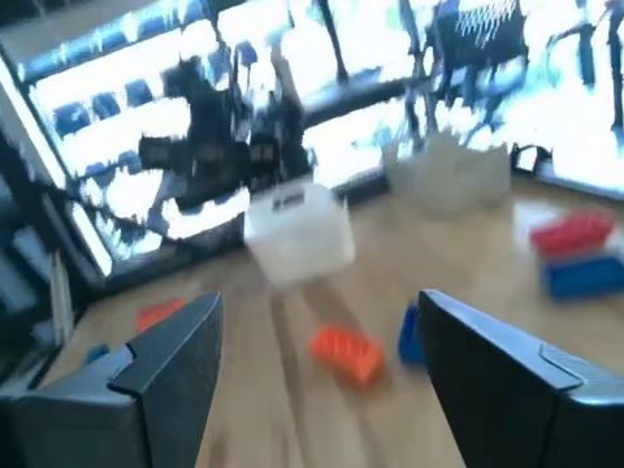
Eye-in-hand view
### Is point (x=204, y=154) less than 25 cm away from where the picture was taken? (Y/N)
N.

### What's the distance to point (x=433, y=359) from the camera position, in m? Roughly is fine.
0.10

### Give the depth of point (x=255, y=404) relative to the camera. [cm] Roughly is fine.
37

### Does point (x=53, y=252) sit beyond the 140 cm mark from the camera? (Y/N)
N.

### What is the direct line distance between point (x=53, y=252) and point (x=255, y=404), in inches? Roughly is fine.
20

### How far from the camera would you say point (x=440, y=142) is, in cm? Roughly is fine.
75

